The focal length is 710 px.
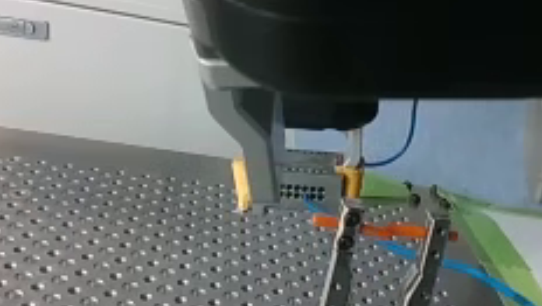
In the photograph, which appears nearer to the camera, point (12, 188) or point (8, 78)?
point (12, 188)

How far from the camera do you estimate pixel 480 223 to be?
0.631 metres

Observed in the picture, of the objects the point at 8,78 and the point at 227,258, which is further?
the point at 8,78

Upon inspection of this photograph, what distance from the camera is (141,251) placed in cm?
48.6

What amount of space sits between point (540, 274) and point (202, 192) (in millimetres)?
283

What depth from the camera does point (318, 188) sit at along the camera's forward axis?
1.153 ft

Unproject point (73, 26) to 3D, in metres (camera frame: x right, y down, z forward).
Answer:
(-0.282, -0.182, 1.068)

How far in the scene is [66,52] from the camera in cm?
108.0

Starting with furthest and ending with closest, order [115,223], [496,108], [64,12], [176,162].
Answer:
[64,12] > [496,108] > [176,162] > [115,223]

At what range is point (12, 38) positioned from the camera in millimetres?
1069

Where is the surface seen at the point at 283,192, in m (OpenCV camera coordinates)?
(0.006, 0.020, 0.355)

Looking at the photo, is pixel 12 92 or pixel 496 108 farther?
pixel 12 92

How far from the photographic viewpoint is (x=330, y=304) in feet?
0.634

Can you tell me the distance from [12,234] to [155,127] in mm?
644

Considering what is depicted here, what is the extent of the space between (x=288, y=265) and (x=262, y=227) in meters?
0.054

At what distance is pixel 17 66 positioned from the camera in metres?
1.084

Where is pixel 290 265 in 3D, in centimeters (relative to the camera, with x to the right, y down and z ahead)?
(1.4, 7.9, 49.9)

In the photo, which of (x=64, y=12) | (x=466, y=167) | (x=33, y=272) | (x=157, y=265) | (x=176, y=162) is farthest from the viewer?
(x=64, y=12)

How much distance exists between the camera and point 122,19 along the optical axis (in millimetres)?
1065

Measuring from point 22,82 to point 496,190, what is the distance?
712 millimetres

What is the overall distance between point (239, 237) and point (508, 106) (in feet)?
1.671

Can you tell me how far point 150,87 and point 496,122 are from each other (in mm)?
522

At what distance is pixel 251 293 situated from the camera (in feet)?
1.494
